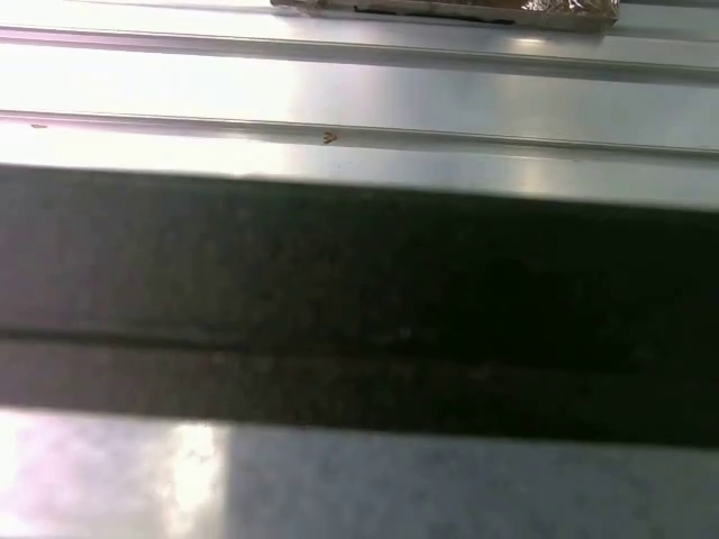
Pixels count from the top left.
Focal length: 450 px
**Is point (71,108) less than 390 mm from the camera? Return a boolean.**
True

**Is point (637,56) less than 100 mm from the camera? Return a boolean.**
False

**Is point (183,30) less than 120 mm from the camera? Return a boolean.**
False

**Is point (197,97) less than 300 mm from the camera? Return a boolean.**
True

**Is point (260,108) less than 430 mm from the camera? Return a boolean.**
True

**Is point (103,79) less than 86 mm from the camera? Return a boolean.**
False

